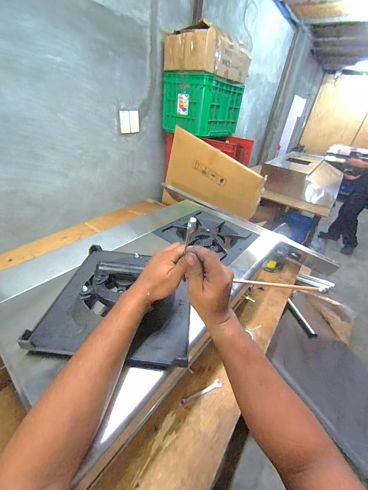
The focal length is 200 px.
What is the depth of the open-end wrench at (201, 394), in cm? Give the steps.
Edge pixels: (180, 403), (221, 382)
True size across the view ≈ 13.6 cm
Apparent size = √((221 − 180)² + (403 − 382)²) = 46 px
Depth = focal length × true size ÷ apparent size = 200 × 13.6 ÷ 46 = 59.1 cm
